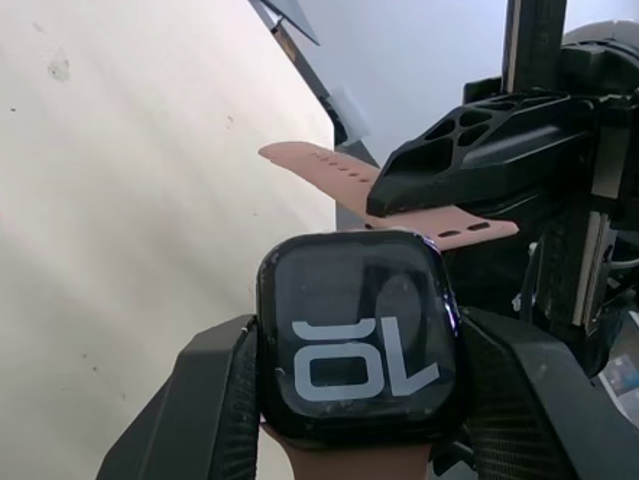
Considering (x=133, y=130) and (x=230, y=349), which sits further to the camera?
(x=133, y=130)

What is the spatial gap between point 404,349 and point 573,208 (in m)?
0.087

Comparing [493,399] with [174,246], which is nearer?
[493,399]

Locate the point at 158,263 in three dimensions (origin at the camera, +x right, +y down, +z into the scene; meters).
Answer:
(-0.064, 0.010, 0.224)

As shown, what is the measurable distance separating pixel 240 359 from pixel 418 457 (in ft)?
0.107

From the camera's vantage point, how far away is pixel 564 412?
0.062 meters

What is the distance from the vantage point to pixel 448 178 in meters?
0.121

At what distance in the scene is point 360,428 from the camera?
8.3cm

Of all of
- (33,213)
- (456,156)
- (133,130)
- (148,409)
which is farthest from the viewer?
(133,130)

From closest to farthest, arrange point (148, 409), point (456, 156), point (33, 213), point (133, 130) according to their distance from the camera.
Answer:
1. point (148, 409)
2. point (456, 156)
3. point (33, 213)
4. point (133, 130)

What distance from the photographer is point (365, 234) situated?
0.105 m

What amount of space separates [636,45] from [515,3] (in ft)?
0.126

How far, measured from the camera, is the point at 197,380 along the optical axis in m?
0.072

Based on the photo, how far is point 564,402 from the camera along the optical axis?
6.4cm

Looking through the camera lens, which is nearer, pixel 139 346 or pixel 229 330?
pixel 229 330

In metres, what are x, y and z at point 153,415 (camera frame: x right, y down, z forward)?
(-0.020, 0.021, 0.067)

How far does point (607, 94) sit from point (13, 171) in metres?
0.177

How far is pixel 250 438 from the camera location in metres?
0.082

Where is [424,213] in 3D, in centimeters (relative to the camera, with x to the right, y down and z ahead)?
(2.2, -0.6, 12.0)

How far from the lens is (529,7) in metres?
0.144

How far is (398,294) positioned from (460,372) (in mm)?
17

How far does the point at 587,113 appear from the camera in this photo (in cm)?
14.5
